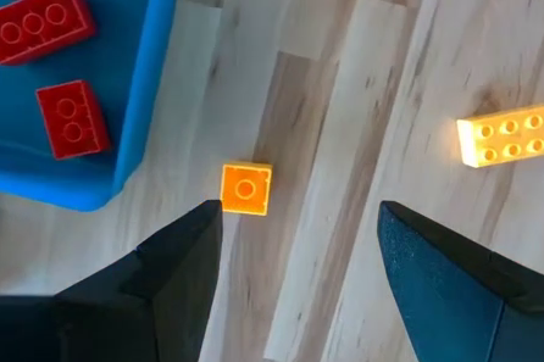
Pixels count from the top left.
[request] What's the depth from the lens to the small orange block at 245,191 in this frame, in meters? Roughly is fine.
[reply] The depth is 0.27 m.
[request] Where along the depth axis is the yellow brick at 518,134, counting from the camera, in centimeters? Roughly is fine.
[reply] Around 26 cm.
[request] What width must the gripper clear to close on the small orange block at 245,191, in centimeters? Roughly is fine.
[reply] Probably around 3 cm.
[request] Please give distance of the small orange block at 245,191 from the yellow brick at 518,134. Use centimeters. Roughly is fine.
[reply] Straight line: 19 cm.
